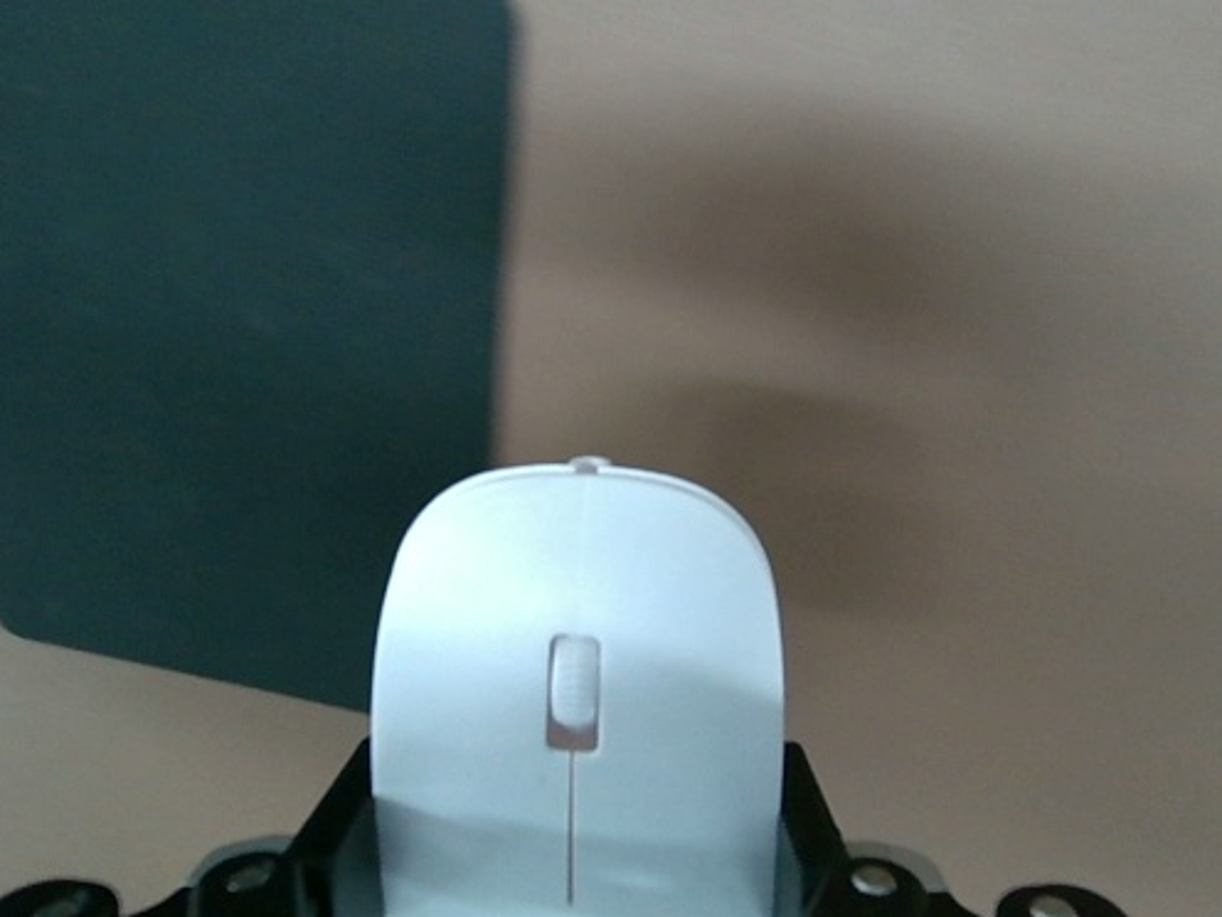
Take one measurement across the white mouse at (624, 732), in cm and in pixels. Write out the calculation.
Real size ~ 5.8 cm
Edge pixels: (373, 732), (782, 732)
Apparent size = 782 - 373 = 409 px
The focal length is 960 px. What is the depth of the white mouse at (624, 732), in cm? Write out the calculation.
Distance from the camera = focal length * real size / apparent size = 960 * 5.8 / 409 = 13.6 cm
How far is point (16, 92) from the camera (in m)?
0.235
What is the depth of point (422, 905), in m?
0.137
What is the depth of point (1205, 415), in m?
0.220
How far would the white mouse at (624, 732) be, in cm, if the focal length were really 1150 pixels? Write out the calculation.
Distance from the camera = focal length * real size / apparent size = 1150 * 5.8 / 409 = 16.3 cm
